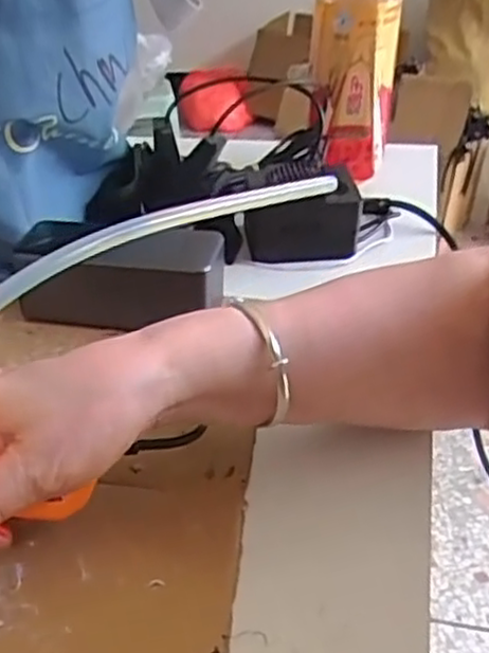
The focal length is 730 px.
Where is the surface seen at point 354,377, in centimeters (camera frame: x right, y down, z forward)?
(4.9, 2.5, 34.8)

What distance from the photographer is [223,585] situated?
0.312 m

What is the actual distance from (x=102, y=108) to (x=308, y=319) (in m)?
0.267

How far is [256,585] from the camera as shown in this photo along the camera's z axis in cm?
31.5

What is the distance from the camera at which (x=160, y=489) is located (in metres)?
0.356

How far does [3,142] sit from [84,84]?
0.221 feet

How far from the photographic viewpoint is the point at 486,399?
0.374m

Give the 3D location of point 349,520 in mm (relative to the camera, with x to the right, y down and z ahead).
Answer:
(51, 95, 358)

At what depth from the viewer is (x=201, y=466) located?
36.9 centimetres

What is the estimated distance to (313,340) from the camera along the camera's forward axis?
13.33 inches

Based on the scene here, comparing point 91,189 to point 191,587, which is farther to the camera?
point 91,189

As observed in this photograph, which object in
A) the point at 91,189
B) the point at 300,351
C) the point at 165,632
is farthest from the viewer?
the point at 91,189

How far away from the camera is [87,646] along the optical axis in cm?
27.6

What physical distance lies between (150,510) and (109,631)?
7.2 centimetres

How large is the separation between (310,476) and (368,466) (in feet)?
0.101

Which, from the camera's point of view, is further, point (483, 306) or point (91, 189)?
point (91, 189)

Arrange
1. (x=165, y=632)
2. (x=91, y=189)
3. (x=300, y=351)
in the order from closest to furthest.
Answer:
(x=165, y=632)
(x=300, y=351)
(x=91, y=189)

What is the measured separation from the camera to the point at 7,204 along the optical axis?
51.8cm

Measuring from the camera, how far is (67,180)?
59.1 cm

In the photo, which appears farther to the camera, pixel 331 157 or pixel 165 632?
pixel 331 157

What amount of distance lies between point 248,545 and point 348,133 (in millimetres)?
426

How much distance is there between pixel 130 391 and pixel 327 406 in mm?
104

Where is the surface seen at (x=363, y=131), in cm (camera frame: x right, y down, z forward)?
(9.5, -15.8, 66.9)
